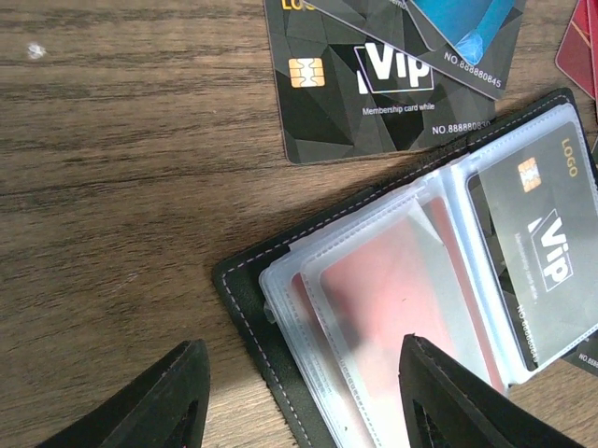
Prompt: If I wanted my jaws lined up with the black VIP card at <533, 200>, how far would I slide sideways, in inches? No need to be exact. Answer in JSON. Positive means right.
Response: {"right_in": 3}

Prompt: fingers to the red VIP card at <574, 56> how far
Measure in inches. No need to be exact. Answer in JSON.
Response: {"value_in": 6}

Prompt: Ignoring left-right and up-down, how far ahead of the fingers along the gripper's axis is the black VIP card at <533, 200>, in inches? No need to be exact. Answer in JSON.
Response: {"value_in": 2}

